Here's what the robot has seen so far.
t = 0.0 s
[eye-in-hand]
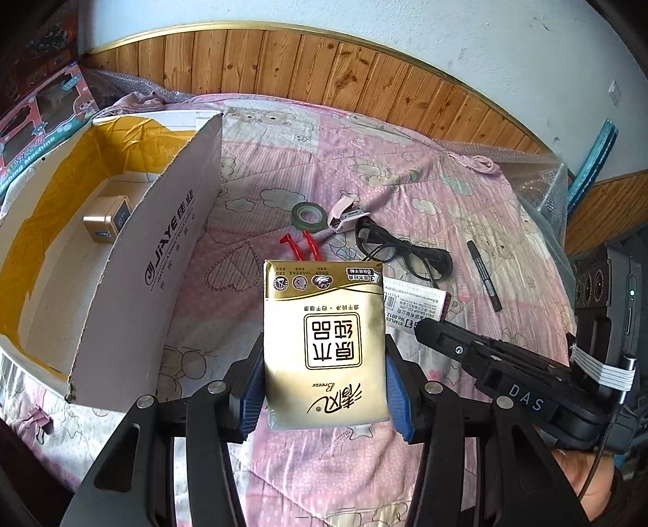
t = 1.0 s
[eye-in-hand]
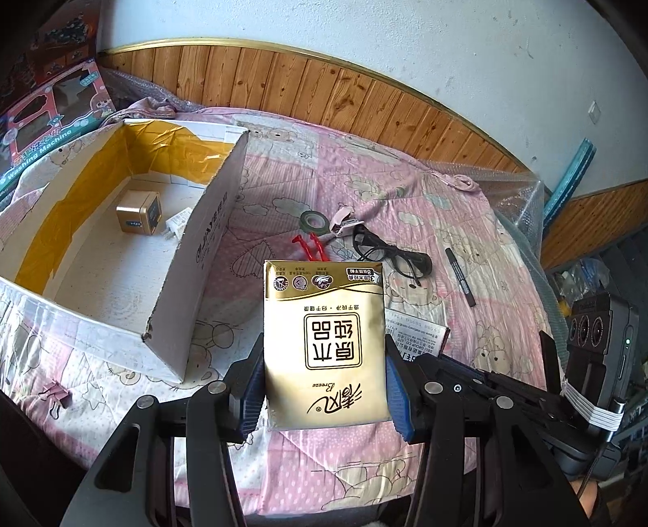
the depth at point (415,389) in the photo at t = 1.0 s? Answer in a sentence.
The distance from the camera to point (415,389) in the photo at t = 1.0 s is 75 mm.
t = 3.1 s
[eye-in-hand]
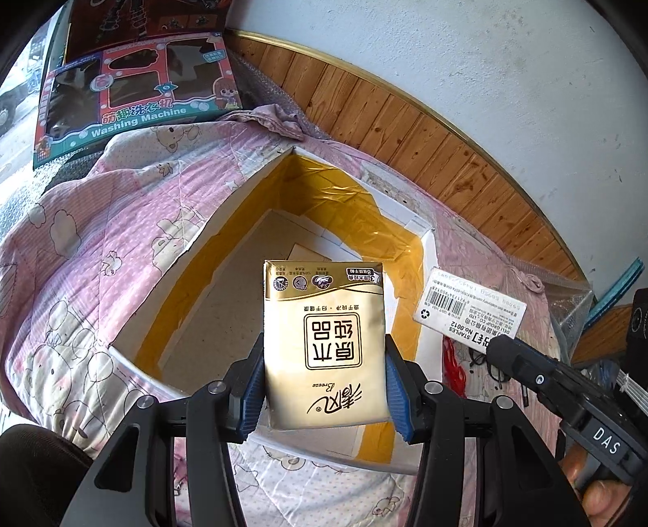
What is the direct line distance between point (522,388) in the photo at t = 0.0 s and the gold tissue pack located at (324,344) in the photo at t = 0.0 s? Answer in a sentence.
The direct distance between point (522,388) in the photo at t = 0.0 s and the gold tissue pack located at (324,344) in the photo at t = 0.0 s works out to 97 mm.
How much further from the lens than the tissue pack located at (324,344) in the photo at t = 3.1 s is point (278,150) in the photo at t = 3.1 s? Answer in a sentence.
Depth-wise, point (278,150) in the photo at t = 3.1 s exceeds the tissue pack located at (324,344) in the photo at t = 3.1 s by 427 mm.
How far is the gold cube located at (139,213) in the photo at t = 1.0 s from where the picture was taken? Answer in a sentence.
From the lens, the gold cube located at (139,213) in the photo at t = 1.0 s is about 256 mm away.
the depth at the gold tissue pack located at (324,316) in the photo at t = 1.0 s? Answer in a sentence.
Along the camera's viewing axis, the gold tissue pack located at (324,316) in the photo at t = 1.0 s is 100 mm out.
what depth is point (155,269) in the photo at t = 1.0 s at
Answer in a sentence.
The camera is separated from point (155,269) in the photo at t = 1.0 s by 264 mm.
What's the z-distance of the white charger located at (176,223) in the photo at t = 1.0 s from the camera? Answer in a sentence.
From where the picture was taken, the white charger located at (176,223) in the photo at t = 1.0 s is about 290 mm away.
